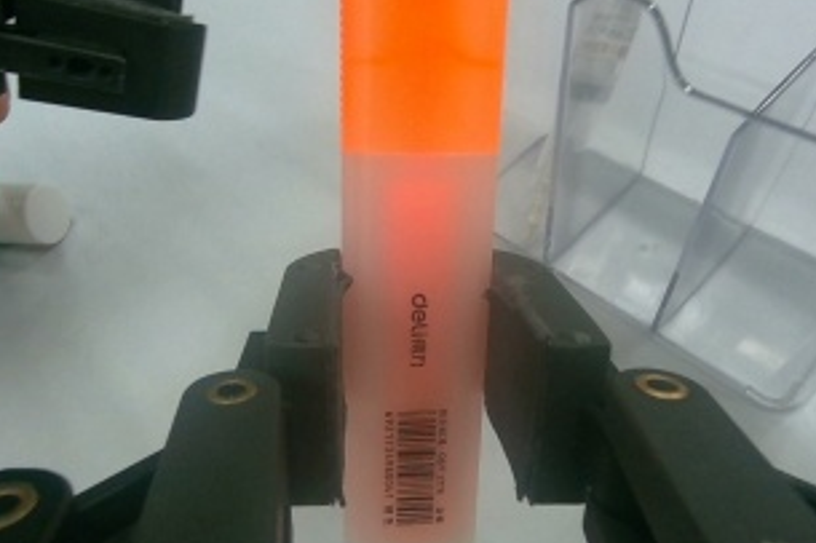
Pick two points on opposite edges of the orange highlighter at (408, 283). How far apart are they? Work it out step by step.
Actual size ≈ 2.0 cm
Endpoints: (351, 283), (485, 283)
Apparent size = 485 − 351 = 134 px
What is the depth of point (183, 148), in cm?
27.5
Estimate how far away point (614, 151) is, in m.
0.143
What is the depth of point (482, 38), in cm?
7.9
